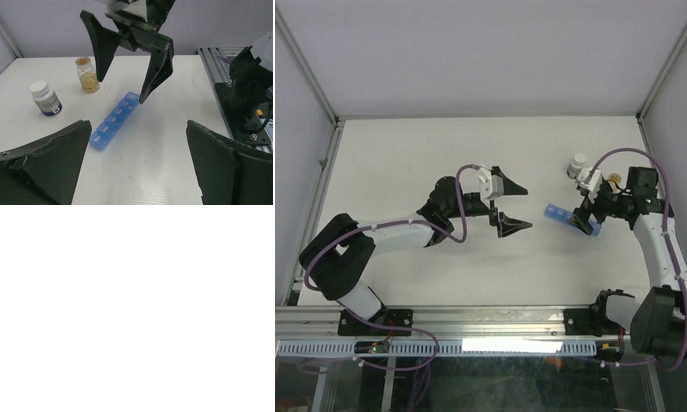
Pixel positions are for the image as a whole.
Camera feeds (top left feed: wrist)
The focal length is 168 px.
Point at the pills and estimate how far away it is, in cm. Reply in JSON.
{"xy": [89, 81], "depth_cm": 46.1}
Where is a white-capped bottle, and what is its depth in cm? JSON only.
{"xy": [46, 99], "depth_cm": 39.2}
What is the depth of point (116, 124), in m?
0.382
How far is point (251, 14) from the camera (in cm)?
53.9
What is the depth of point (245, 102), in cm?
35.7
